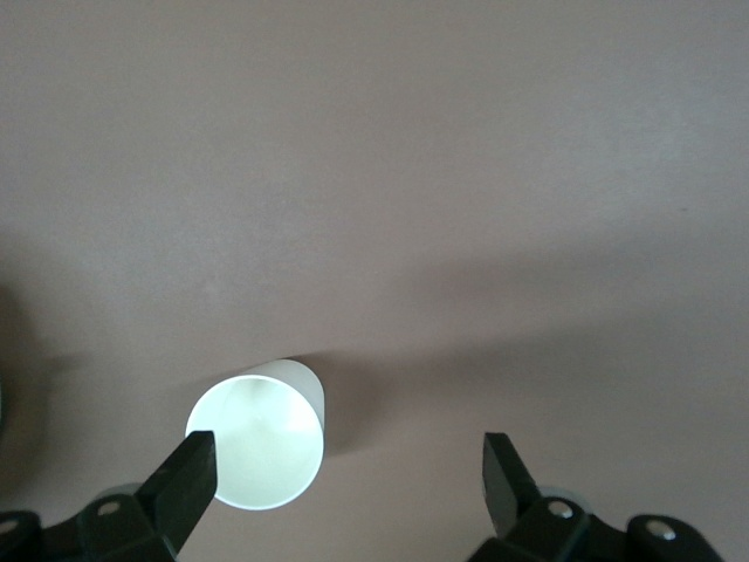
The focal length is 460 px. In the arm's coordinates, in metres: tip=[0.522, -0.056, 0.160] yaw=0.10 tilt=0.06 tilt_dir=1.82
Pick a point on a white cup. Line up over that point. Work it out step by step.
White cup: at (263, 415)
Going straight down, the gripper lands at: (366, 364)
Offset right in the image ≈ -0.075 m
Offset up in the image ≈ -0.036 m
Image right, in the arm's axes = (cos(yaw), sin(yaw)) = (cos(0.10), sin(0.10)) = (0.995, 0.100)
Image up, in the arm's axes = (-sin(yaw), cos(yaw)) = (-0.100, 0.995)
Move = offset right × image right + offset up × image up = -0.075 × (0.995, 0.100) + (-0.036) × (-0.100, 0.995) = (-0.071, -0.043) m
New position = tip + move = (0.522, -0.056) + (-0.071, -0.043) = (0.451, -0.099) m
Length of the move = √((-0.071)² + (-0.043)²) = 0.083 m
Lined up before moving (within 0.02 m)? 0.083 ≥ 0.02, so no
